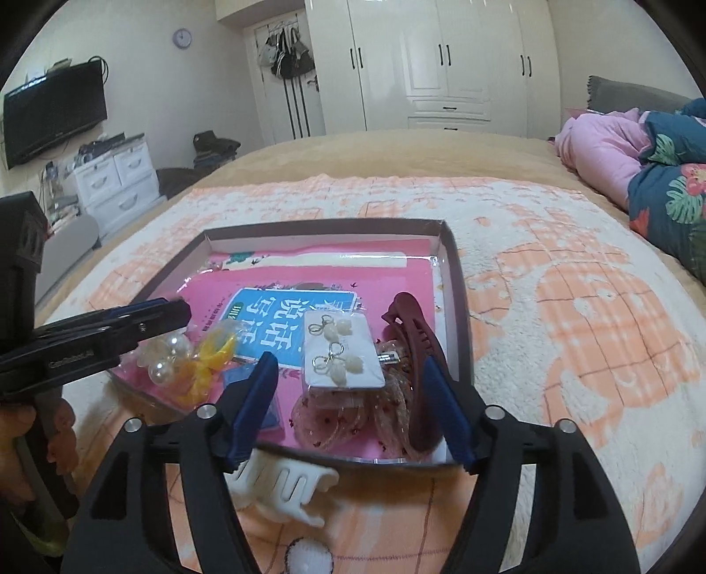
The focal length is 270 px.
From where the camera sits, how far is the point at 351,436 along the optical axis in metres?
0.120

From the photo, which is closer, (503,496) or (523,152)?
(503,496)

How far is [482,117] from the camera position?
6.168ft

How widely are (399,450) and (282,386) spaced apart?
0.298 ft

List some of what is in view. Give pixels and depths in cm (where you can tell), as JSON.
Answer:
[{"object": "shallow tray", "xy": [459, 310], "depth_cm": 16.9}, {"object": "pearl hair clip", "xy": [169, 354], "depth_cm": 16.3}, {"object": "blanket", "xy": [596, 332]}, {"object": "white earring card", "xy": [342, 355], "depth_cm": 13.5}]

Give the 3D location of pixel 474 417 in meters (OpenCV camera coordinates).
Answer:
(0.039, 0.040, 0.072)

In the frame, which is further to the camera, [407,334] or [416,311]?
[416,311]

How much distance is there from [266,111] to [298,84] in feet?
1.792

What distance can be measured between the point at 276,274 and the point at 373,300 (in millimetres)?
110

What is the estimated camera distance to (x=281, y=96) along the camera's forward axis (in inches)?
98.68

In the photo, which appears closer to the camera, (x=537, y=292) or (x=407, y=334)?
(x=407, y=334)

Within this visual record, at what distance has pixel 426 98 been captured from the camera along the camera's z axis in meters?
1.907

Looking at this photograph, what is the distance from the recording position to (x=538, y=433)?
0.204ft

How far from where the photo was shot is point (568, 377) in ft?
0.438

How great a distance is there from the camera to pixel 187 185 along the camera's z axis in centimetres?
138.7

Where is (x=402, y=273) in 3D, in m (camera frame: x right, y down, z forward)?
(0.049, -0.016, 0.251)

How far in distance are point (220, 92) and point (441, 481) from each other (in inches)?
124.05

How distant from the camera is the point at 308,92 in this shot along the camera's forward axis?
2398mm
